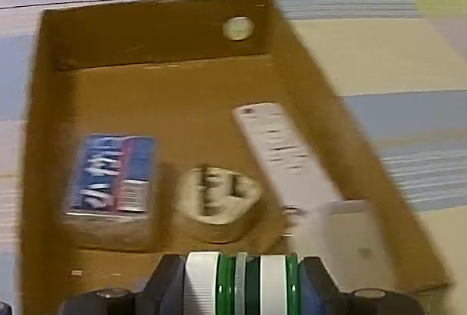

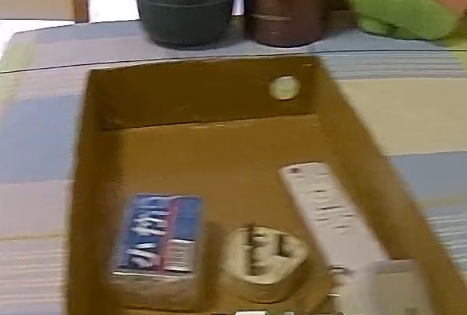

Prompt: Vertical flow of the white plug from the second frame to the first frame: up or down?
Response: Up

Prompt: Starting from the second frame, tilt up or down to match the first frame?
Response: Down

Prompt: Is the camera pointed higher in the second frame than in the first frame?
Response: Yes

